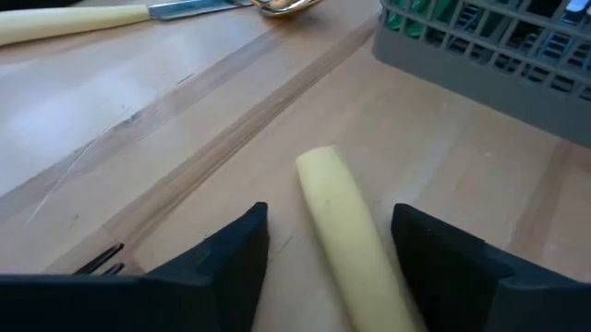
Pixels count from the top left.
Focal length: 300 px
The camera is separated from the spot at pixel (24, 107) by 143 millimeters.
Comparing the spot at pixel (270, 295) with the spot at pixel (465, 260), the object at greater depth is the spot at pixel (270, 295).
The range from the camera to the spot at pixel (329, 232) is 92 millimeters.
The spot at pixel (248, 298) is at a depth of 85 millimeters.
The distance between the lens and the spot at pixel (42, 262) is 96 millimeters.
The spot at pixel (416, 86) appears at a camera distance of 153 millimeters.
